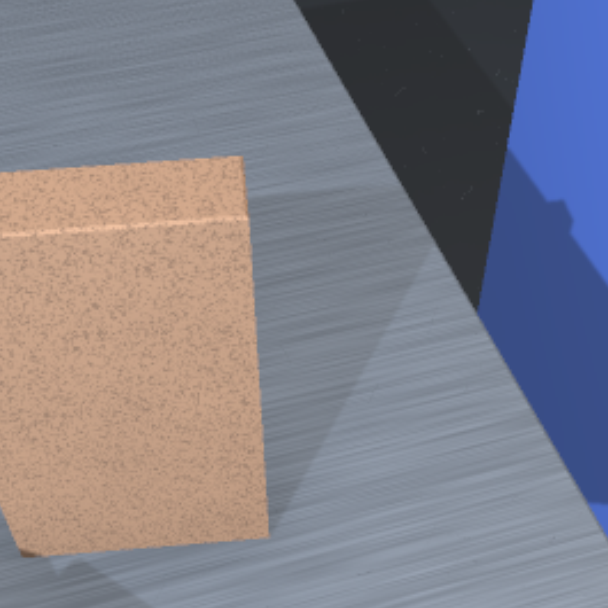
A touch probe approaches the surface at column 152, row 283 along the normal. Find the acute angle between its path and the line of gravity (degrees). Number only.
90
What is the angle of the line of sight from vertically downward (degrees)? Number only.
45
